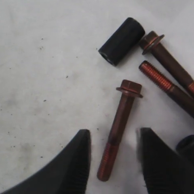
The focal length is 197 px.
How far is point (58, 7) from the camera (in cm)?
16.0
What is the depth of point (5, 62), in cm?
15.7
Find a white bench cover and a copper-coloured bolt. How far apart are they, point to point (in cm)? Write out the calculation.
White bench cover: at (33, 60), depth ~ 15.7 cm
Copper-coloured bolt: at (120, 117), depth ~ 14.3 cm
Difference across the image ~ 8.0 cm
Depth difference = 15.7 - 14.3 = 1.4 cm
Total distance = sqrt(difference across the image**2 + depth difference**2) = sqrt(8.0**2 + 1.4**2) = 8.1 cm
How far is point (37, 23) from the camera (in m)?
0.159
